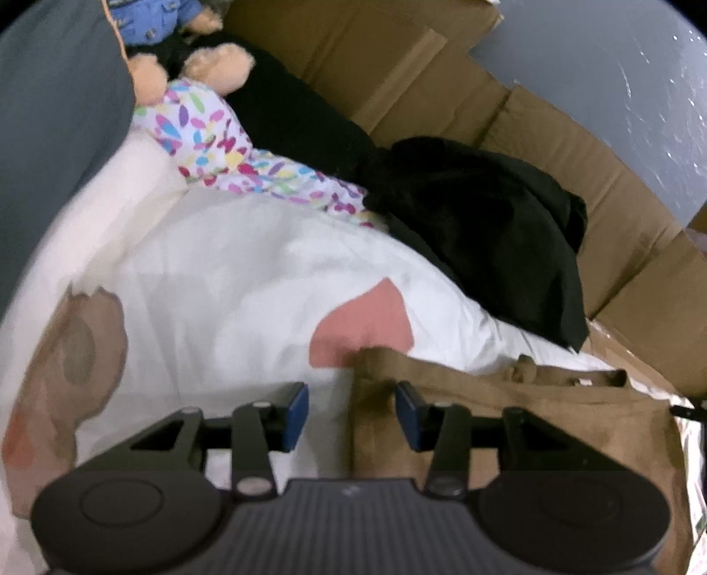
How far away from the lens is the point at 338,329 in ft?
0.611

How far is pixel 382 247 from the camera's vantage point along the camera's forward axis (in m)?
0.234

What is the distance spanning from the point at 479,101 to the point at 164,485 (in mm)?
410

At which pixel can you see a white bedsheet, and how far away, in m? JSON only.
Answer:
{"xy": [247, 283], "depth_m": 0.173}

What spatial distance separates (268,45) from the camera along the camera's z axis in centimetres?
28.9

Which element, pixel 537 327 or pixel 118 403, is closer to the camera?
pixel 118 403

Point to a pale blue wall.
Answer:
(619,89)

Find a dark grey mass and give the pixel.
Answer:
(53, 110)

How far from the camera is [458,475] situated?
2.39 inches

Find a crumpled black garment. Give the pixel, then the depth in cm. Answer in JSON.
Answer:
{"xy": [486, 220], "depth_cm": 26.6}

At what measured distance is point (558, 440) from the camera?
0.224ft

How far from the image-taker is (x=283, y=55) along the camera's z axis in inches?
11.70

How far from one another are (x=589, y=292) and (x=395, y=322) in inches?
15.26

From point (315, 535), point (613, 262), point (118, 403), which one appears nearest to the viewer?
point (315, 535)

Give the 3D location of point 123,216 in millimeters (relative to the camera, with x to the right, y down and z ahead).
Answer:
(-137, -57, 155)

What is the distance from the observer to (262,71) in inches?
11.18

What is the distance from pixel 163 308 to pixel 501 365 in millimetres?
274

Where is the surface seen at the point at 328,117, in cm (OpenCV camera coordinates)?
(-2.4, -21.5, 31.7)

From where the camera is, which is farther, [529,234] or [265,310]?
[529,234]

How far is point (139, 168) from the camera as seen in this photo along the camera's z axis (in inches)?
6.40

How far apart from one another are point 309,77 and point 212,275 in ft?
0.973
